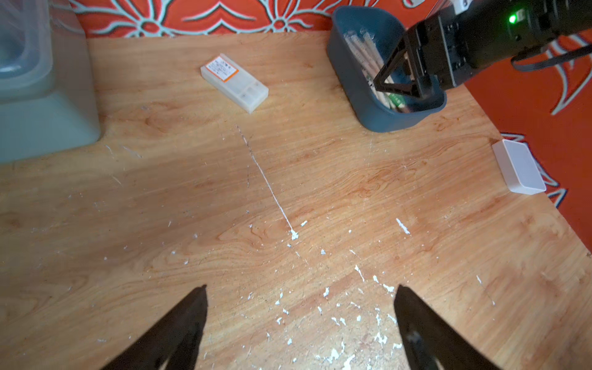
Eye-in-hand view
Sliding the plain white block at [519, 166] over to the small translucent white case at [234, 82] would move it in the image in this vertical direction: up.
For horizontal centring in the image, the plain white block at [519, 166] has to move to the left.
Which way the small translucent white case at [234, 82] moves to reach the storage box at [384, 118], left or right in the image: right.
